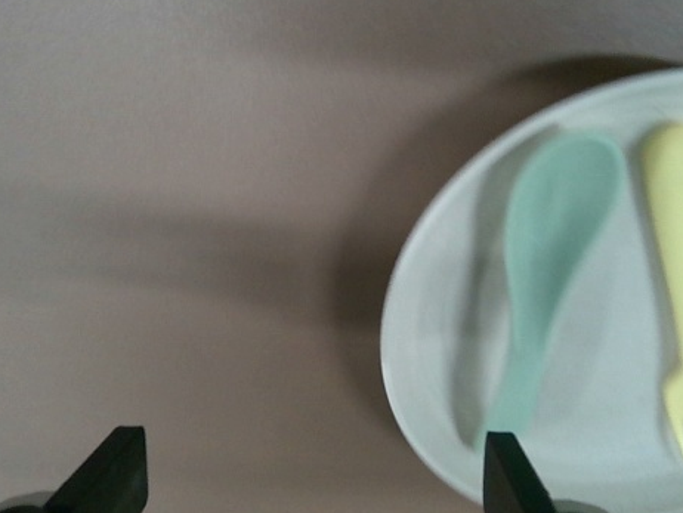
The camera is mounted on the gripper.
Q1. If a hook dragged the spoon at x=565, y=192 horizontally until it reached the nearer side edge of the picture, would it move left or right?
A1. right

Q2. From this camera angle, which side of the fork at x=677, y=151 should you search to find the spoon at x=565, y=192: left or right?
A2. left

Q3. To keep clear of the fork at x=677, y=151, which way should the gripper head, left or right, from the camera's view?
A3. left

